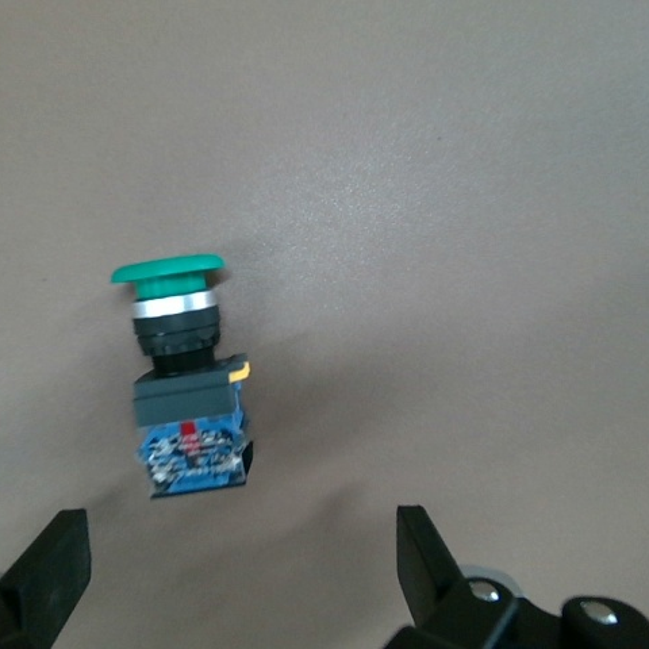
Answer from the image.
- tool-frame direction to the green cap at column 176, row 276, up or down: up
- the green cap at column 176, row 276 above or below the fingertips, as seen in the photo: above
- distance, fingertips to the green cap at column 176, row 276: 8 cm
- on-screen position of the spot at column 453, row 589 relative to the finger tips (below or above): below
